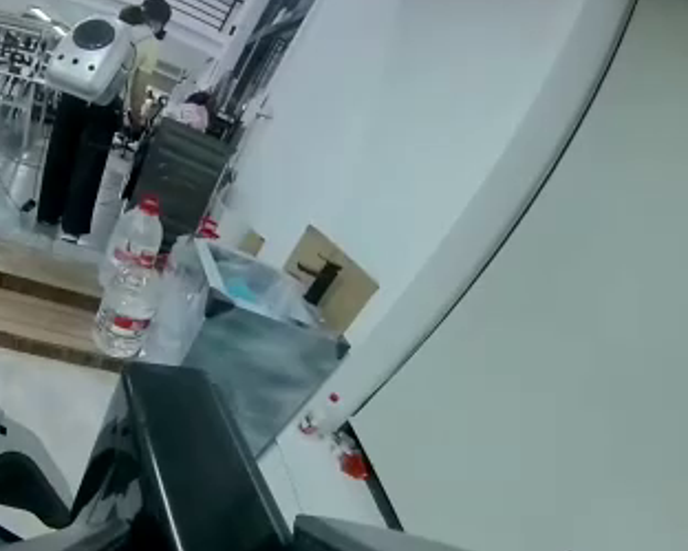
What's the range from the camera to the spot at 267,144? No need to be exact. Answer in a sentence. The spot at 267,144 appears at a camera distance of 8 feet.
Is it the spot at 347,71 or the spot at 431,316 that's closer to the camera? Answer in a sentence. When the spot at 347,71 and the spot at 431,316 are compared by distance to the camera, the closer is the spot at 431,316.
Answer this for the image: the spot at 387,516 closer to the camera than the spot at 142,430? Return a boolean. false
